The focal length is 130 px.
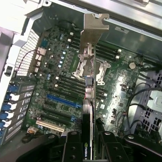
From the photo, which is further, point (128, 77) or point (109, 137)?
point (128, 77)

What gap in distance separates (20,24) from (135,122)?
0.464 meters

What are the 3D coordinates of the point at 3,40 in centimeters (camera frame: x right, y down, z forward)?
(-22.7, -11.8, 39.1)

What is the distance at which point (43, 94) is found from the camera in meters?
0.399

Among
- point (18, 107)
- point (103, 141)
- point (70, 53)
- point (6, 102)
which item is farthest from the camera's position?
point (70, 53)

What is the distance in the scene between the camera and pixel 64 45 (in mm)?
397

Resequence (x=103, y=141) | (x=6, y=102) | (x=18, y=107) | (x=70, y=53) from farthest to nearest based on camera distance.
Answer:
1. (x=70, y=53)
2. (x=18, y=107)
3. (x=6, y=102)
4. (x=103, y=141)

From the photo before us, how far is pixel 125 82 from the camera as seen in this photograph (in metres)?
0.402

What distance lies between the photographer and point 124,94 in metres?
0.402

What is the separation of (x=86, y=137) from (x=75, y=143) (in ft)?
0.150

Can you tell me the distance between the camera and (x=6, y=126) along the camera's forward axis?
0.293 metres

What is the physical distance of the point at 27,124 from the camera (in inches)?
15.68

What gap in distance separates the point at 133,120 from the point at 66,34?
33.5 centimetres

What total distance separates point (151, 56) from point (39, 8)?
32.1 centimetres

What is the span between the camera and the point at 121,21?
0.250 metres

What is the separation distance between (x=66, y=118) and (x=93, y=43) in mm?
294

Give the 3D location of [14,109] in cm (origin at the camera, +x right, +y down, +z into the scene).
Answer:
(-15.3, 6.5, 30.5)

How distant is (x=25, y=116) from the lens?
0.395 meters

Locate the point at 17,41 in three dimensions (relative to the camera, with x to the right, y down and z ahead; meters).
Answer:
(-0.123, -0.077, 0.256)

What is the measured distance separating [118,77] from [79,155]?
35.0cm

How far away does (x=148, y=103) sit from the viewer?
32.4 centimetres

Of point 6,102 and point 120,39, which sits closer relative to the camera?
point 6,102

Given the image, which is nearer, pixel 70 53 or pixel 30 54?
pixel 30 54
